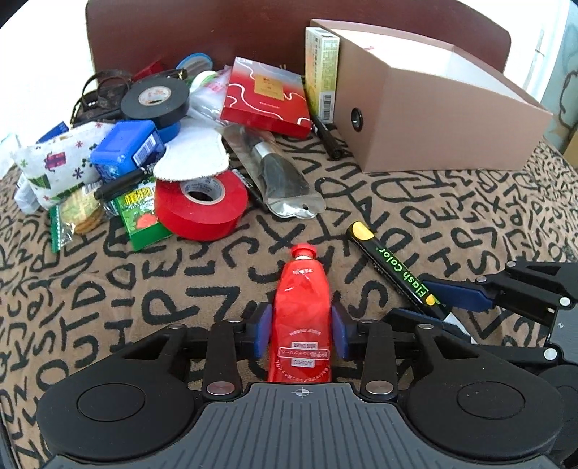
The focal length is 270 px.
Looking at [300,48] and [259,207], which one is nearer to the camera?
[259,207]

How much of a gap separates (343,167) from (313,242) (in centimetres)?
10.8

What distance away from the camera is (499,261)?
203 millimetres

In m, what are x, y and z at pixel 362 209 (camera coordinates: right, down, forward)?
(0.054, -0.031, 0.229)

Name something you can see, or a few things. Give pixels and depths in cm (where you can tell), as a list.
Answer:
- tall yellow-green carton [321,72]: 26.1 cm
- red tube [303,317]: 13.9 cm
- silver sachet [281,181]: 21.8 cm
- flat red packet [267,97]: 27.7 cm
- lettered cloth [108,307]: 15.4 cm
- printed pouch [57,166]

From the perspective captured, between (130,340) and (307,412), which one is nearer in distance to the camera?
(307,412)

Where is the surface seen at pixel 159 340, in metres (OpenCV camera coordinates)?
(-0.050, 0.034, 0.082)

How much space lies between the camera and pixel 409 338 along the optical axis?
93mm

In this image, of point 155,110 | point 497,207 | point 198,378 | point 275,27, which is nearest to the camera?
point 198,378

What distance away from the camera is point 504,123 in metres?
0.23

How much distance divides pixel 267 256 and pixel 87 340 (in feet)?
0.49

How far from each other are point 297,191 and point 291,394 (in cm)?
17.6

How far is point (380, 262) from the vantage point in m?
0.18

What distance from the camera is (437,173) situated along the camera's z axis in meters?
0.28

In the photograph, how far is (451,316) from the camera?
6.03 inches

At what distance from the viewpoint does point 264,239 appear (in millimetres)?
200

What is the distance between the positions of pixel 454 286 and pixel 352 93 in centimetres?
21.3

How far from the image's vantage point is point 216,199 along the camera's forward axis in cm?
19.2
